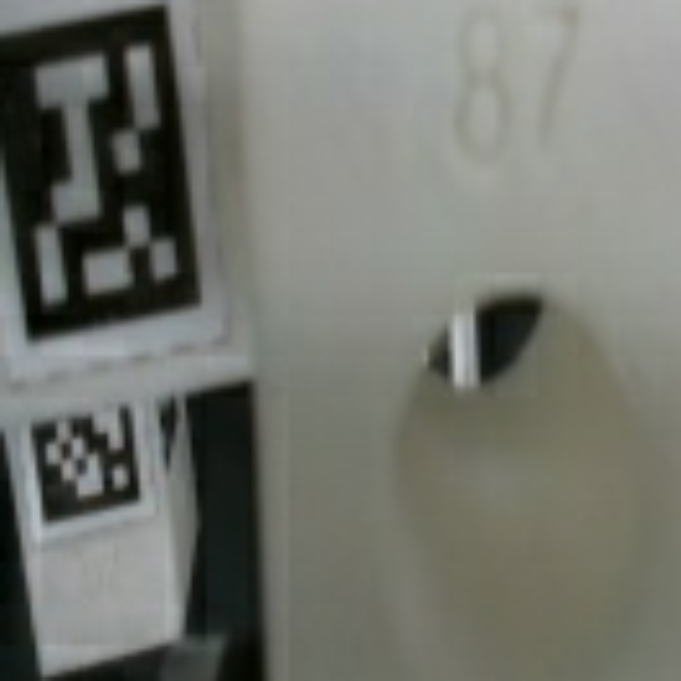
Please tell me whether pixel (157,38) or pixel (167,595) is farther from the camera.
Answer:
Pixel (167,595) is deeper.
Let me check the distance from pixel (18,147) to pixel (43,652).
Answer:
That's roughly 11.0 centimeters.
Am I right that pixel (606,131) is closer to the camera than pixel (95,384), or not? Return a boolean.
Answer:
True
